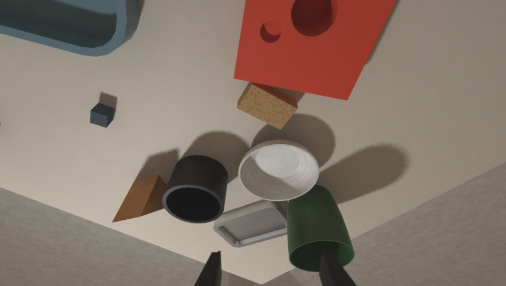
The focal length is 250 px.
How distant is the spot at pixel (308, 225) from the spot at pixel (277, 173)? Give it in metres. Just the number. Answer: 0.080
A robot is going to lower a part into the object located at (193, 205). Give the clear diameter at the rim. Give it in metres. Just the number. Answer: 0.069
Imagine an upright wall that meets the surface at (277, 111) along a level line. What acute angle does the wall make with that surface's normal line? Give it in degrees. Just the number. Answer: 0
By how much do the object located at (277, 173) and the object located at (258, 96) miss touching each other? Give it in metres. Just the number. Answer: 0.014
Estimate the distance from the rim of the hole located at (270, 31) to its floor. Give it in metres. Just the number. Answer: 0.005
